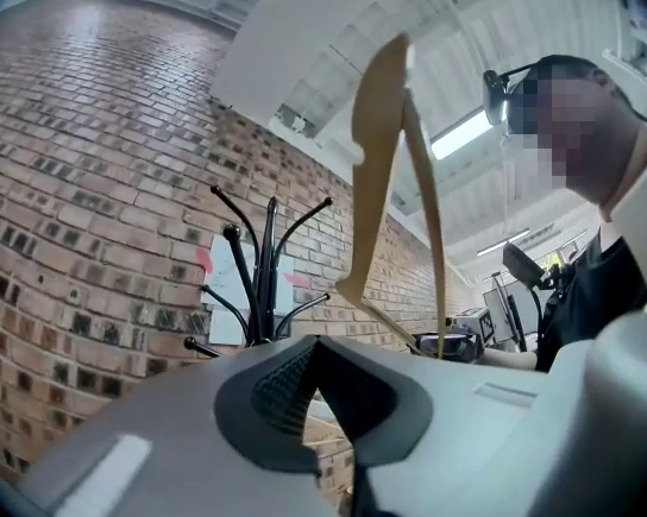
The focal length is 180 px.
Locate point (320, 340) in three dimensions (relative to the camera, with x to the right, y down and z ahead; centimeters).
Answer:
(-0.2, 5.0, 10.4)

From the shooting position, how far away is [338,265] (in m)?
0.86

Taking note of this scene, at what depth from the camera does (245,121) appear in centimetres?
78.4

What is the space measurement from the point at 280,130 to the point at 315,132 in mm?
350

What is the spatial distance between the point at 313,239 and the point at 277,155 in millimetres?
518

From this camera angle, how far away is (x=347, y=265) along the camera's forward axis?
914mm

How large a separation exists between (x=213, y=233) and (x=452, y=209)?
316.5 cm

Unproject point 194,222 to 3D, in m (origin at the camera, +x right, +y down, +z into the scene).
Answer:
(-0.394, -0.106, 0.466)

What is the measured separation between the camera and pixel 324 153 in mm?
1248

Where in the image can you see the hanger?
(376, 158)

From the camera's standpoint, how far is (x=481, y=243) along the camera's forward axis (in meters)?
3.42

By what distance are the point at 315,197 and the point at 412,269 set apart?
1173 millimetres

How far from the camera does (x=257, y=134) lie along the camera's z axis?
2.659 feet

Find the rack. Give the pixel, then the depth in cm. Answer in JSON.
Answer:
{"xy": [267, 264], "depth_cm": 37.8}

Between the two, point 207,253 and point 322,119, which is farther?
point 322,119

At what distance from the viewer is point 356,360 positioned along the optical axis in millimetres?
80

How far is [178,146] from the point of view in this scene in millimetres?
484

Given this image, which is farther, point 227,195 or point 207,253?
point 227,195

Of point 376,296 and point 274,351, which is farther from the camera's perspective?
point 376,296
